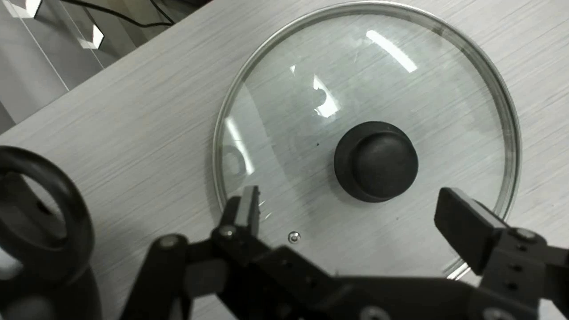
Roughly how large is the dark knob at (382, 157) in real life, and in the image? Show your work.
Physical span ≈ 6.1 cm
Opposite edges: (338, 179), (411, 144)
Span in the image = √((411 - 338)² + (179 - 144)²) = 81 px
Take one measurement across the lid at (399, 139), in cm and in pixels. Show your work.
Physical span ≈ 25.9 cm
Opposite edges: (215, 133), (519, 143)
Span in the image = √((519 - 215)² + (143 - 133)²) = 304 px
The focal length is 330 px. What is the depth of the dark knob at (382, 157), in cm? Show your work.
Depth = focal length · physical span / span in the image = 330 · 6.1 / 81 = 24.9 cm
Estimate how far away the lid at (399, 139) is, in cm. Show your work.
Depth = focal length · physical span / span in the image = 330 · 25.9 / 304 = 28.1 cm
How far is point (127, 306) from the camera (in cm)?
8.3
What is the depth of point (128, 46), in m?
0.93
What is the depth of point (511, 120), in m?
0.28
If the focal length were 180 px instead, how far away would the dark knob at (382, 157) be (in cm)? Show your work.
Depth = focal length · physical span / span in the image = 180 · 6.1 / 81 = 13.6 cm
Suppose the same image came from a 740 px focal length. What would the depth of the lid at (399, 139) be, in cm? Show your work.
Depth = focal length · physical span / span in the image = 740 · 25.9 / 304 = 63.0 cm
